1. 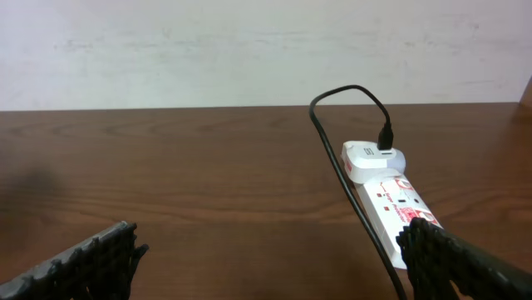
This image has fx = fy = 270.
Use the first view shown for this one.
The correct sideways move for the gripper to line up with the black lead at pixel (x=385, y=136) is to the right.
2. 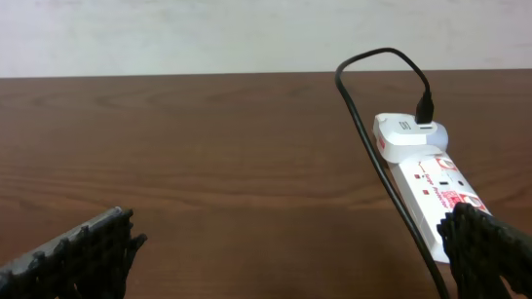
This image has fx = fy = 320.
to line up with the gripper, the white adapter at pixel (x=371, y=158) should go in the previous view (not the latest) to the left.
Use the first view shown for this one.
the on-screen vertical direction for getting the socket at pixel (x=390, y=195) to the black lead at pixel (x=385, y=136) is up
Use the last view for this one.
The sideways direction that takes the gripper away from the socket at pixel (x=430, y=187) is left.
